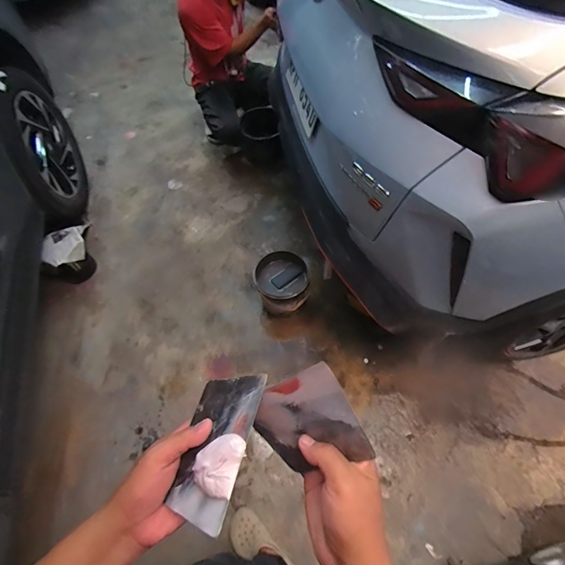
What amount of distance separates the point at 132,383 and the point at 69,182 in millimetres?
1183

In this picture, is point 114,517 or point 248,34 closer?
point 114,517

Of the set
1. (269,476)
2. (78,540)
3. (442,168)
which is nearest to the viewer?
(78,540)

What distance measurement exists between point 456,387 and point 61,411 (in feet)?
5.381

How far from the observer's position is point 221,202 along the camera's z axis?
86.25 inches

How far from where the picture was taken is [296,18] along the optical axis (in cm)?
135.2

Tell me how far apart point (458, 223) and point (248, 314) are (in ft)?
3.708

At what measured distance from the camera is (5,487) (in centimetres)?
113.6

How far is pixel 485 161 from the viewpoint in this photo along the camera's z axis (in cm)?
74.6

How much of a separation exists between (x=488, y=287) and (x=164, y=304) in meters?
1.343

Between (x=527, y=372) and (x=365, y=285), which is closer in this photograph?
(x=365, y=285)

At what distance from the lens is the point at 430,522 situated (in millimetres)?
1278

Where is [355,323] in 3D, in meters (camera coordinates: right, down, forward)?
(0.322, 0.181, 1.632)

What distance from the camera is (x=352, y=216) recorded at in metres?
1.164

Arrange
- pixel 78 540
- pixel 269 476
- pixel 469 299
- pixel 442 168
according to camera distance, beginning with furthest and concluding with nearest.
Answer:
pixel 269 476
pixel 469 299
pixel 442 168
pixel 78 540

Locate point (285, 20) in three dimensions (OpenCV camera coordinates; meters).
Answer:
(0.012, -0.987, 1.398)

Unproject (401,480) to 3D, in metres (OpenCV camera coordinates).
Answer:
(0.442, 0.737, 1.377)

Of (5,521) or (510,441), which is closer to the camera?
(5,521)

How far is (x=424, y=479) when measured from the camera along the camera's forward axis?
1.358 metres

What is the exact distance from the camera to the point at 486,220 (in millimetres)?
788

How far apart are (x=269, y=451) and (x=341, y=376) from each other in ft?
1.341

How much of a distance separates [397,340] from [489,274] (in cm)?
67.9

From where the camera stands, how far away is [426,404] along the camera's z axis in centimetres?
149.8
